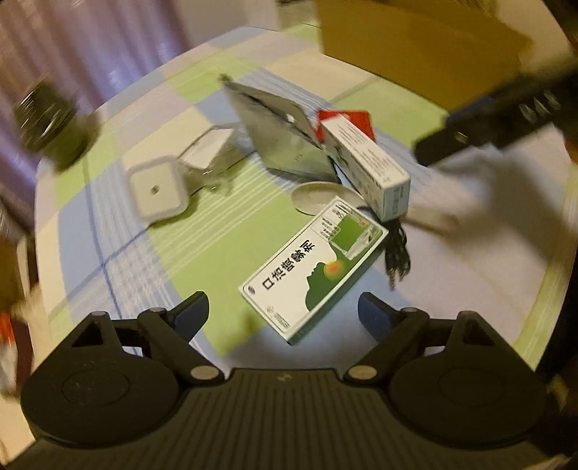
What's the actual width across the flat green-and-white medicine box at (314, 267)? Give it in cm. Probably around 5.4 cm.
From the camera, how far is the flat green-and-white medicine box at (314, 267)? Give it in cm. Its depth is about 19.6 cm.
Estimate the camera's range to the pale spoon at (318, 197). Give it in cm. It's roughly 25.2 cm from the lens.
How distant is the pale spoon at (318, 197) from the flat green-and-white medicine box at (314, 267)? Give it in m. Around 0.082 m.
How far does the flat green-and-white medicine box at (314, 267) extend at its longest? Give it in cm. around 11.1 cm
